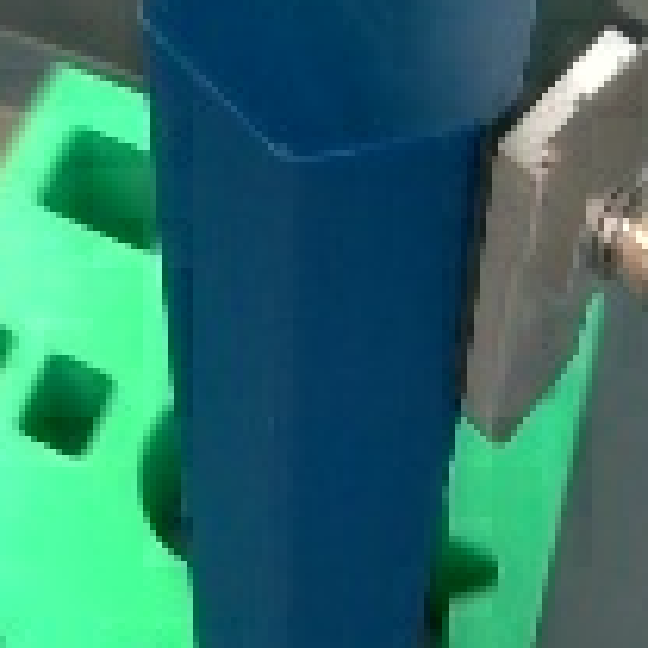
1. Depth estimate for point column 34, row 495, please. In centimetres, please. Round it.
32 cm
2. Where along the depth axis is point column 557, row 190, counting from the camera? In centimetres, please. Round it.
11 cm
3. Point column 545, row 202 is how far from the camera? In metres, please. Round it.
0.11 m
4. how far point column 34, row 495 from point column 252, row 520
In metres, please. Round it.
0.19 m
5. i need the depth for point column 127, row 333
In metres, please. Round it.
0.35 m
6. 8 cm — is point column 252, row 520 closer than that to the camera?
No
